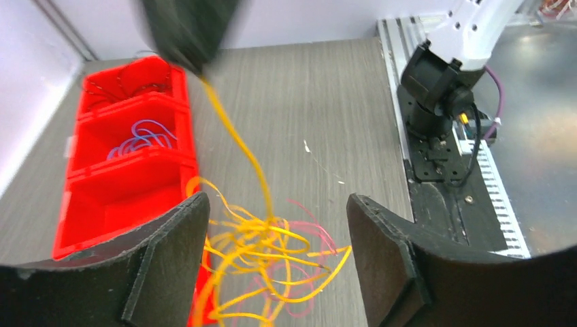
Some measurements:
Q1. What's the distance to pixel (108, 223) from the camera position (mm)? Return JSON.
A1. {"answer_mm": 465}

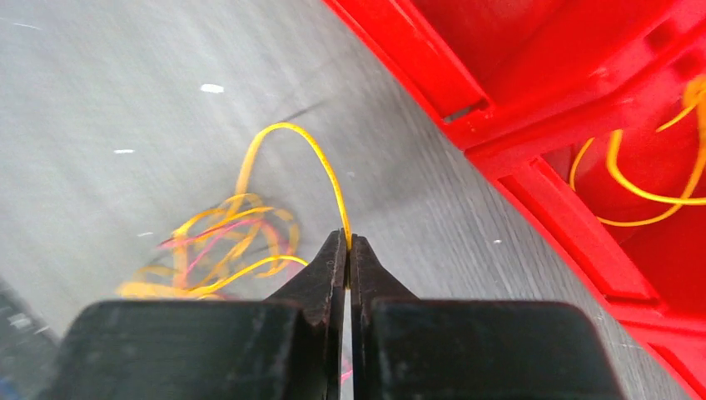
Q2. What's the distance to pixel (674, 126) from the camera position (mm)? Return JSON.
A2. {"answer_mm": 178}

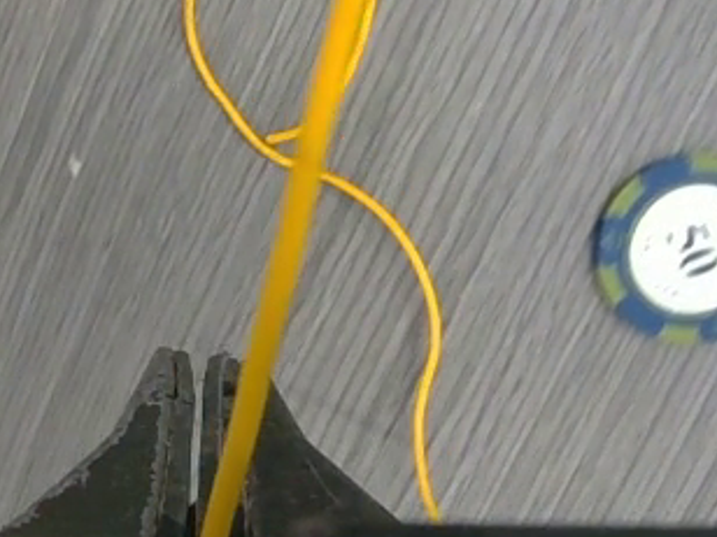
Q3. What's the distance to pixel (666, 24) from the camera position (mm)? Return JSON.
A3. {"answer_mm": 212}

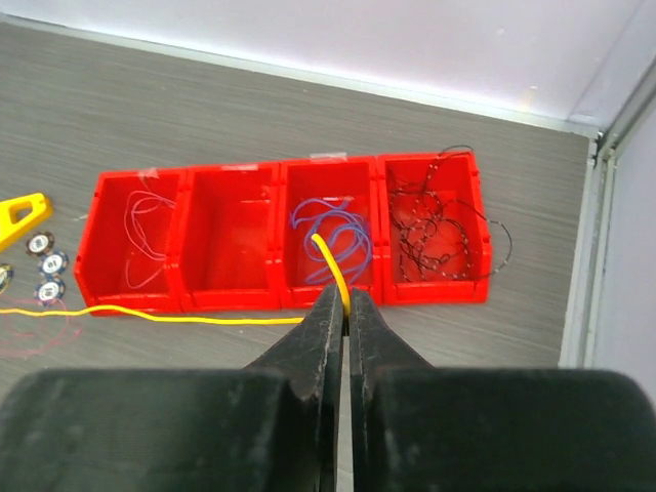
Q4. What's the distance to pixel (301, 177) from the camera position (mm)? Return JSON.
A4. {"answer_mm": 574}

